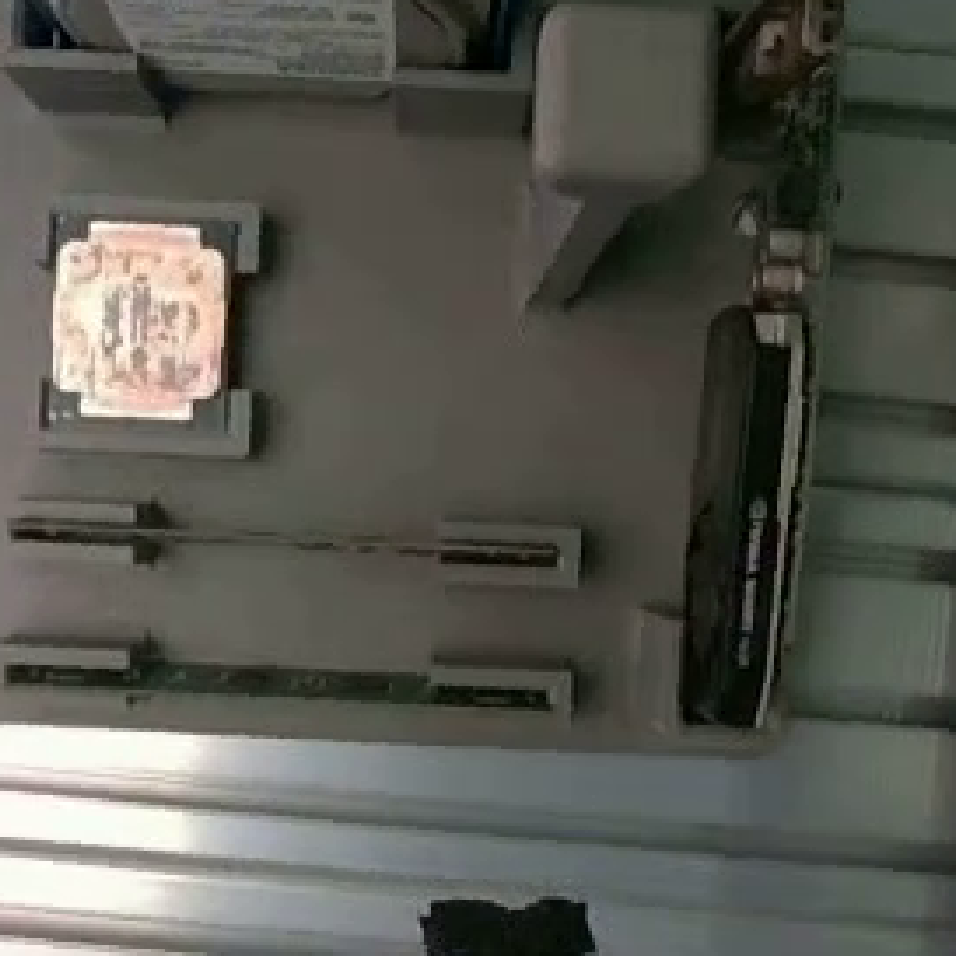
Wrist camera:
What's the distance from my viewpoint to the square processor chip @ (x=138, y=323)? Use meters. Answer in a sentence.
The square processor chip @ (x=138, y=323) sits 0.347 m from the camera.

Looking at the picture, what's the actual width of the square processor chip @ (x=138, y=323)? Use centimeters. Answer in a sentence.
Width-wise, the square processor chip @ (x=138, y=323) comes in at 4.3 cm.

